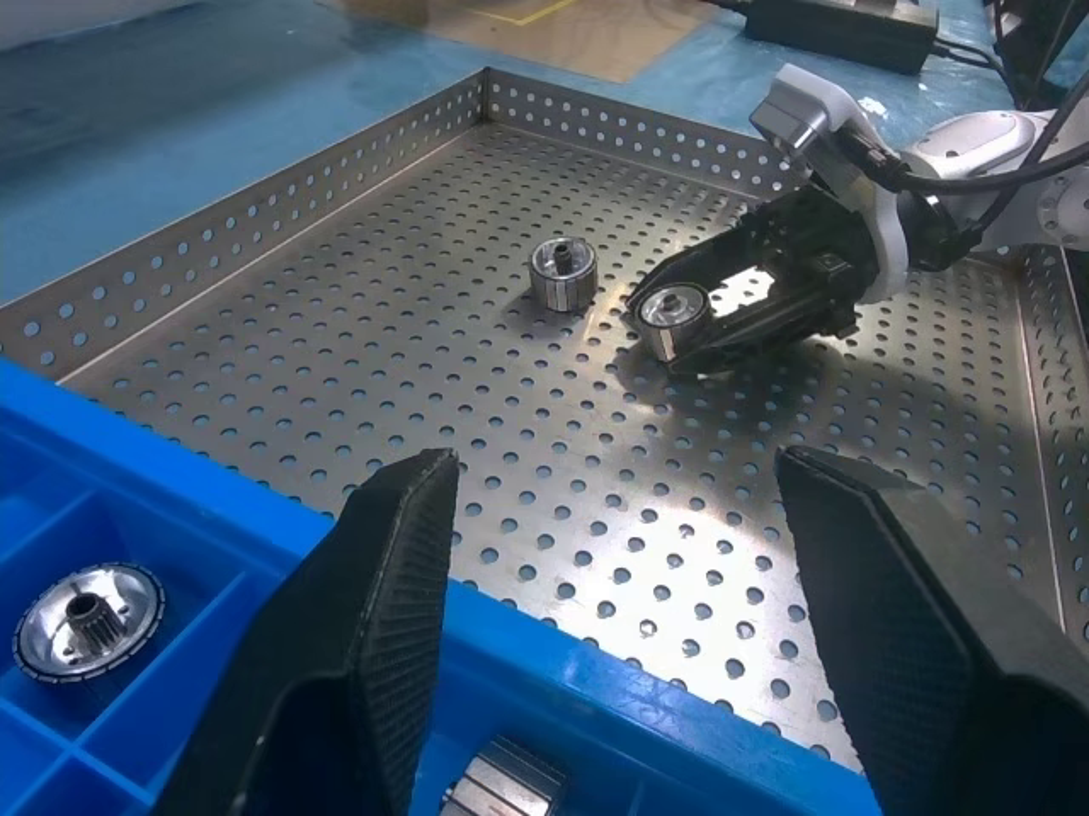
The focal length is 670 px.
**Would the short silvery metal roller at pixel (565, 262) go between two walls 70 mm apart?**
Yes.

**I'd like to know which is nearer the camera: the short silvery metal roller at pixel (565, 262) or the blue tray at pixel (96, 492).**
The blue tray.

